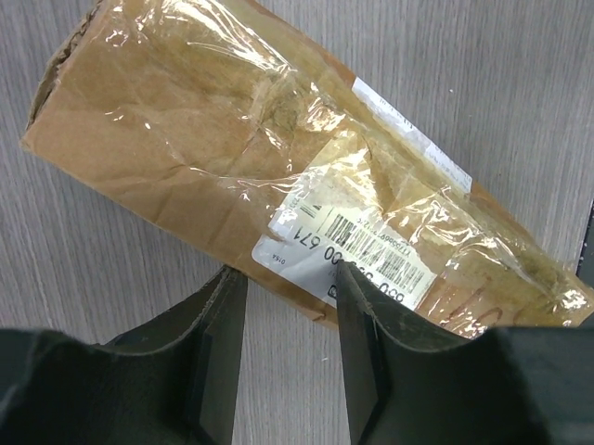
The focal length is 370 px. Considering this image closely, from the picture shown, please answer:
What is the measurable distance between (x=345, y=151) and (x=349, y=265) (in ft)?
0.14

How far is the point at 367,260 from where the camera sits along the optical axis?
14.8cm

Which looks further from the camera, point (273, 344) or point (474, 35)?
point (273, 344)

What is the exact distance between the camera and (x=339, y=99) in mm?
136

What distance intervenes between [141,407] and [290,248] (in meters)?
0.09

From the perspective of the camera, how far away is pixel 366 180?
0.463 feet

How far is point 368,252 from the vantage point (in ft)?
0.48

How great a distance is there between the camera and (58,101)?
11.0 cm

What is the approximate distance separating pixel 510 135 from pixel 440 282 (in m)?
0.12

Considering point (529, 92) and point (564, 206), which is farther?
point (564, 206)

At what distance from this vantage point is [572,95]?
210mm

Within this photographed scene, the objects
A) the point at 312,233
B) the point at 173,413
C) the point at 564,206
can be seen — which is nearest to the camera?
the point at 173,413

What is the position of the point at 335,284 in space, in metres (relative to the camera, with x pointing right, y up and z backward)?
(0.015, -0.024, -0.148)

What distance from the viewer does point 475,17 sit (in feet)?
0.62

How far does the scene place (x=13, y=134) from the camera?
6.74 inches

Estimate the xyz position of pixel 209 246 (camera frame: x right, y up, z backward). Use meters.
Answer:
(-0.032, -0.008, -0.132)

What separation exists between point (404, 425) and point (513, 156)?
0.666ft

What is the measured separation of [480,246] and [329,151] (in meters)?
0.07

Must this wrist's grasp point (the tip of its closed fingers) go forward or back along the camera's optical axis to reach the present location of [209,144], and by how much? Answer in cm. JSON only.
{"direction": "back", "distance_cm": 2.5}

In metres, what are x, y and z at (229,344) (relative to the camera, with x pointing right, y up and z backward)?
(-0.019, -0.034, -0.104)

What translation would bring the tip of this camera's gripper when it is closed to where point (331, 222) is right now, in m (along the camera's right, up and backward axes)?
(0.016, 0.019, 0.008)

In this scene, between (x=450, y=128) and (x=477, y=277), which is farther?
(x=450, y=128)

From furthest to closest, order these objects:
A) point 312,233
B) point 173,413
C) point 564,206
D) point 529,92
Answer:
1. point 564,206
2. point 529,92
3. point 312,233
4. point 173,413

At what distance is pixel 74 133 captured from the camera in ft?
0.37

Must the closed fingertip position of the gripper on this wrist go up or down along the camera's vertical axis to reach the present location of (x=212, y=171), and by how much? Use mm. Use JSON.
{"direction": "up", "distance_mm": 36}

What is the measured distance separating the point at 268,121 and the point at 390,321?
0.08m

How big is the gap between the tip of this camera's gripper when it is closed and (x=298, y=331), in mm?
90
